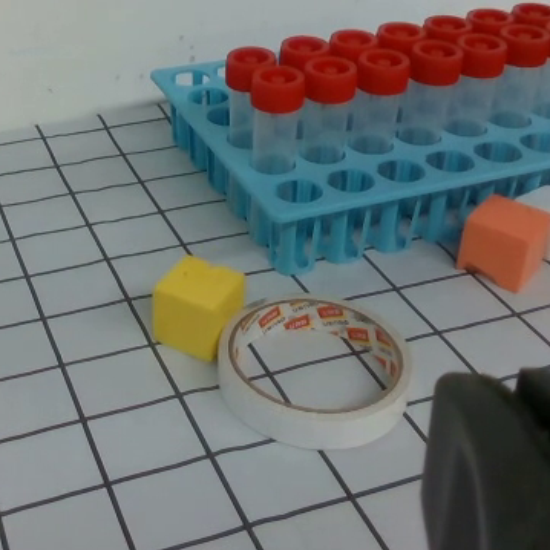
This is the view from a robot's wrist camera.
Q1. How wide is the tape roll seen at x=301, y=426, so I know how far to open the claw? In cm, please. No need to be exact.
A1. Looks like 9 centimeters.

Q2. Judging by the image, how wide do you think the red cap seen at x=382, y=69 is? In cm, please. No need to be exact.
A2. Probably around 3 centimeters.

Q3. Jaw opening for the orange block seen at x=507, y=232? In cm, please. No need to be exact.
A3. That'd be about 5 centimeters.

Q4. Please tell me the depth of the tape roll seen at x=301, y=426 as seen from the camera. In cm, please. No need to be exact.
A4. The tape roll seen at x=301, y=426 sits about 42 centimeters away.

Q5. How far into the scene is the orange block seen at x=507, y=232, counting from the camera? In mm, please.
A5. Close to 507 millimeters.

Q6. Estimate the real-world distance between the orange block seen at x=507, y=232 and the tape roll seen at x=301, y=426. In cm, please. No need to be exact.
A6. The distance is about 17 centimeters.

